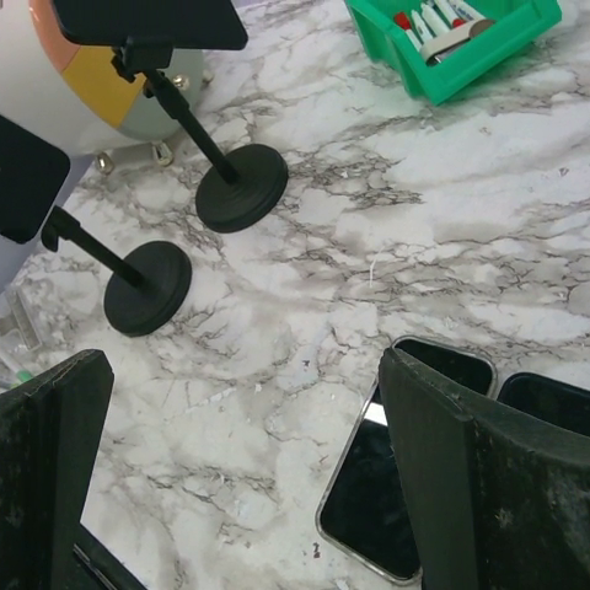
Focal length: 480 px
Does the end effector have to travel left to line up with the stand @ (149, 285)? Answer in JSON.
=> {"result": true}
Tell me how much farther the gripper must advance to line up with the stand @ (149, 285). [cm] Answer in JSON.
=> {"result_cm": 25.9}
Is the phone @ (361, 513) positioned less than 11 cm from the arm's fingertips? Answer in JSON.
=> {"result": false}
